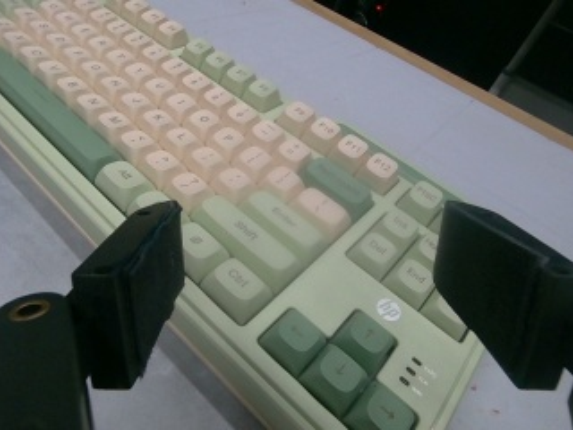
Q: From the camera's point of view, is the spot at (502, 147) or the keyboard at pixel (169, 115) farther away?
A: the spot at (502, 147)
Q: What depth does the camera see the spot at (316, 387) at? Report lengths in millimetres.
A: 129 millimetres
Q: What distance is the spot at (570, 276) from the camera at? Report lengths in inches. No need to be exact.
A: 3 inches
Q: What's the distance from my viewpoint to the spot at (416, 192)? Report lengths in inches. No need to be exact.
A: 8 inches
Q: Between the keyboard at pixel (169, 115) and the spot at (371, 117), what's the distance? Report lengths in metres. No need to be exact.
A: 0.18 metres
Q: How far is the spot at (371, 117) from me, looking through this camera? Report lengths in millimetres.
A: 320 millimetres
